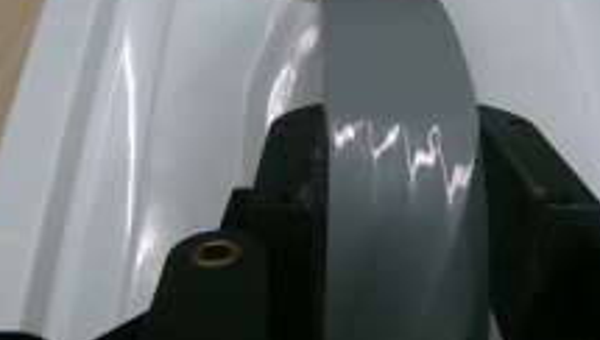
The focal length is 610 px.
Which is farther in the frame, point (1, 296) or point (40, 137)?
point (40, 137)

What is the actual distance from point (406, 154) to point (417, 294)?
1.9 cm

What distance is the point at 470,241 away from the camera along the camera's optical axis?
8.5 cm

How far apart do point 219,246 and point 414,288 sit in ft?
0.091

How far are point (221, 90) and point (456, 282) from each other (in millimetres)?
125

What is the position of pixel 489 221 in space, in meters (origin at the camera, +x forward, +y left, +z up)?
(0.088, -0.028, -0.008)

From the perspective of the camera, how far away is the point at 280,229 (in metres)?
0.078

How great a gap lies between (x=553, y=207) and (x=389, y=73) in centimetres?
3.5

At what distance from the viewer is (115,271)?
17.4 centimetres

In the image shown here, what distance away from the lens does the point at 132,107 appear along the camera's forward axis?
19.5cm

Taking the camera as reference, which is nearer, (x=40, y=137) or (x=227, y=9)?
(x=40, y=137)

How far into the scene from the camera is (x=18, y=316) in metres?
0.153

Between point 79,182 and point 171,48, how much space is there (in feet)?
0.171

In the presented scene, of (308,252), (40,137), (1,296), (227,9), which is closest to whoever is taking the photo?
(308,252)

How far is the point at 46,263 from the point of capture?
6.71 inches

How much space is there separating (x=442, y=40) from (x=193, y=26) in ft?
0.390

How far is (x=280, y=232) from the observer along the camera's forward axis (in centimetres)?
7.8

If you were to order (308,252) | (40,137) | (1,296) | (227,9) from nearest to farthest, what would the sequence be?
1. (308,252)
2. (1,296)
3. (40,137)
4. (227,9)

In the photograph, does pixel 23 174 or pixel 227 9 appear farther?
pixel 227 9

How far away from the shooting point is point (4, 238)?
0.557 feet

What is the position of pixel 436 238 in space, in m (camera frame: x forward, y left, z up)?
(0.084, -0.019, -0.009)

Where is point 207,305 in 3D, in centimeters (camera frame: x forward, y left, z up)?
(6.4, 0.9, -1.4)

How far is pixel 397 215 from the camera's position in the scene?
0.278ft
